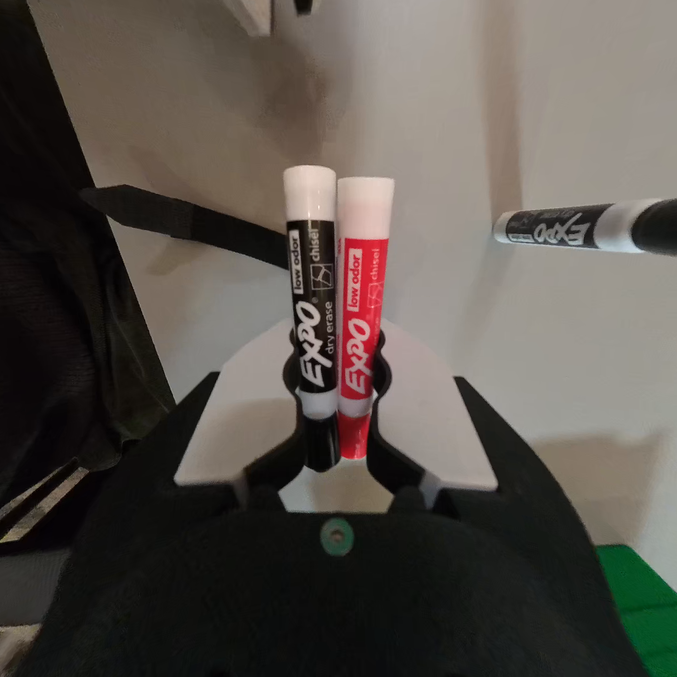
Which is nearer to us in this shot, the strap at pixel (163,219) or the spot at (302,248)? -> In this photo, of the strap at pixel (163,219) and the spot at (302,248), the one closer to the camera is the spot at (302,248).
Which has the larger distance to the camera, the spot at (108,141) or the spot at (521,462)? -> In this photo, of the spot at (108,141) and the spot at (521,462), the more distant one is the spot at (108,141).
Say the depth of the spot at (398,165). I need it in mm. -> The scene depth at the spot at (398,165) is 170 mm.
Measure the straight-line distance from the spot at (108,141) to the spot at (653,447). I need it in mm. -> The spot at (108,141) and the spot at (653,447) are 449 mm apart.
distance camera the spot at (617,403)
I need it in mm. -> Judging by eye, the spot at (617,403) is 220 mm from the camera.
